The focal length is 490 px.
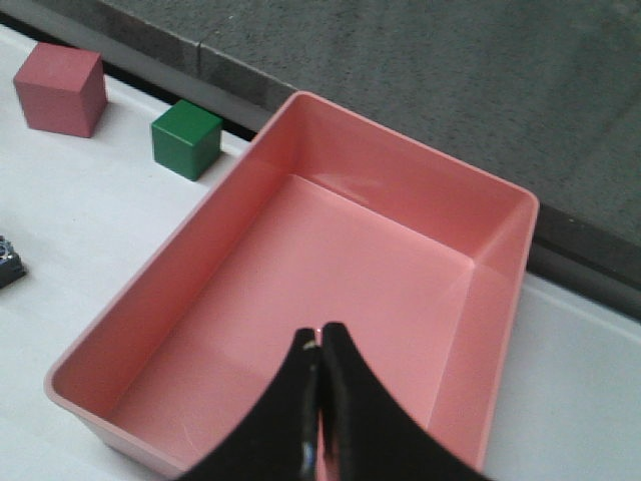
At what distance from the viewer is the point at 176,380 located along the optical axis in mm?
371

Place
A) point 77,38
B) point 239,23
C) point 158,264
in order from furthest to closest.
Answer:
1. point 77,38
2. point 239,23
3. point 158,264

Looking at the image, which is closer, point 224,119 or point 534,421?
point 534,421

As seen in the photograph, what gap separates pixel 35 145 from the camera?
19.21 inches

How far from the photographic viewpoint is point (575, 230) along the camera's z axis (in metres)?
0.45

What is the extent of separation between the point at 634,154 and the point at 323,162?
326mm

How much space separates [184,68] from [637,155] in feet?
1.56

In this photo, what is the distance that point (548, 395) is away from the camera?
17.09 inches

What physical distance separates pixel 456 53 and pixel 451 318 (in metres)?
0.31

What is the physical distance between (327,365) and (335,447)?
0.68 inches

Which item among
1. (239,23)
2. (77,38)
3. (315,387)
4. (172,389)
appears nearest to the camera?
(315,387)

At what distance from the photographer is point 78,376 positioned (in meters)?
0.29

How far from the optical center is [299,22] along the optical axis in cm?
53.8

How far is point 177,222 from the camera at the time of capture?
467 mm

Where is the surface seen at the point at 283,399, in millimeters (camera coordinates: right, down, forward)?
(-5, 28, 81)

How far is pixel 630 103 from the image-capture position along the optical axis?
58.3cm

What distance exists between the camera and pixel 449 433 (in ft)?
1.14

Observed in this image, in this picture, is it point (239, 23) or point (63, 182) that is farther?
point (239, 23)

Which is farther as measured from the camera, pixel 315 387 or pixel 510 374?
pixel 510 374

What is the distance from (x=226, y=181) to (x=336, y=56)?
0.715 ft

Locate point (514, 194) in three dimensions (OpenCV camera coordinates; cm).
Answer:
(17.3, -3.0, 43.6)

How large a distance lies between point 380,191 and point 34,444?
35.0 cm

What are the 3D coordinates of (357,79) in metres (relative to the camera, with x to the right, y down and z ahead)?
(0.040, -0.150, 0.498)
